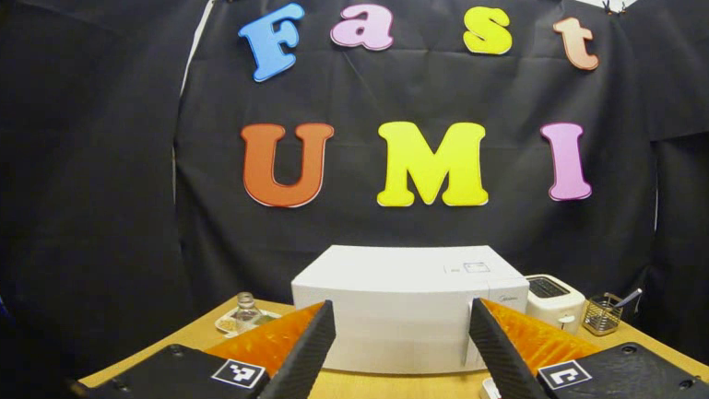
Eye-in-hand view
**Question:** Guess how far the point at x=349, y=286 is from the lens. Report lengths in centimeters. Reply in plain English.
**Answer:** The range from the camera to the point at x=349, y=286 is 44.8 centimeters.

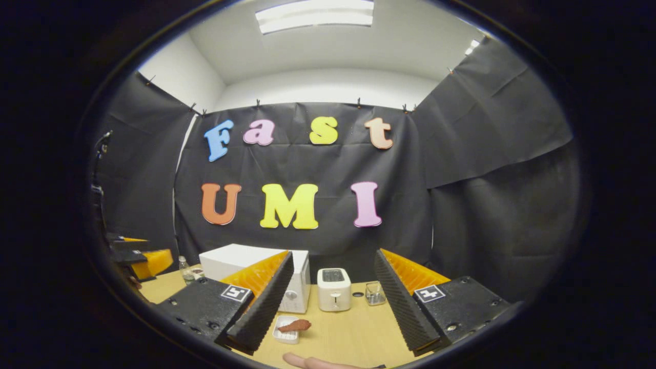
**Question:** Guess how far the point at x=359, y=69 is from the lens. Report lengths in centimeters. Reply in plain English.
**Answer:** The range from the camera to the point at x=359, y=69 is 159.3 centimeters.

